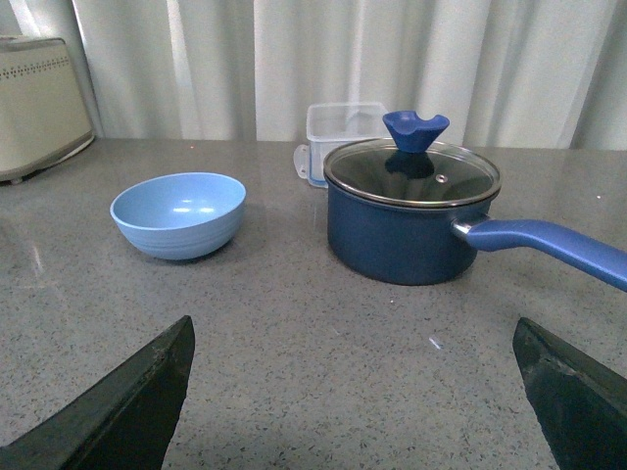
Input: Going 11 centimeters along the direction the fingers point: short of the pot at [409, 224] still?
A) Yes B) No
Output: A) Yes
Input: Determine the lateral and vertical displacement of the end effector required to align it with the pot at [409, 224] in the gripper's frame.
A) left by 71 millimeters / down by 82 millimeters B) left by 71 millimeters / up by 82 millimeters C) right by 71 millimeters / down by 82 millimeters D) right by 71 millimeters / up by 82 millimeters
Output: C) right by 71 millimeters / down by 82 millimeters
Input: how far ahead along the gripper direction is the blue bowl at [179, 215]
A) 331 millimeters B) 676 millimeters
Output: A) 331 millimeters
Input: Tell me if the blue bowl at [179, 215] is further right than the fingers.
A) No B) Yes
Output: A) No
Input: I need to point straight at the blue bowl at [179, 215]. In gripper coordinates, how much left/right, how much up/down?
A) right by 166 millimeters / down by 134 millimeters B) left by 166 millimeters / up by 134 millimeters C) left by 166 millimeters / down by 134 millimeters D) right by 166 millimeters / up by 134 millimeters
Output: C) left by 166 millimeters / down by 134 millimeters
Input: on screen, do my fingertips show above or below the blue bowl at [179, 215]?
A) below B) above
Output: A) below
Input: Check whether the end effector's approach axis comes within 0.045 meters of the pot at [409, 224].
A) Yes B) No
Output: B) No
